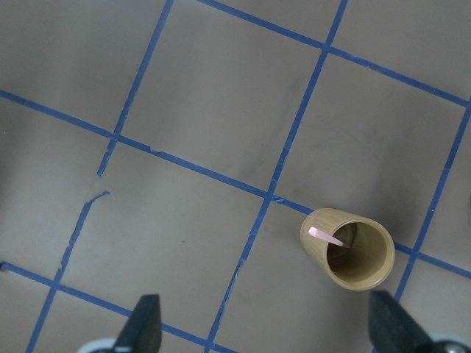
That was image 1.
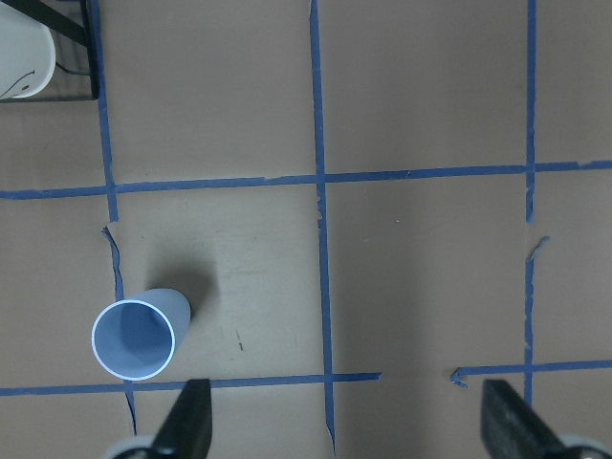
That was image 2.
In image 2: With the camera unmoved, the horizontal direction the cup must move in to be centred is right.
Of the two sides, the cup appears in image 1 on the right.
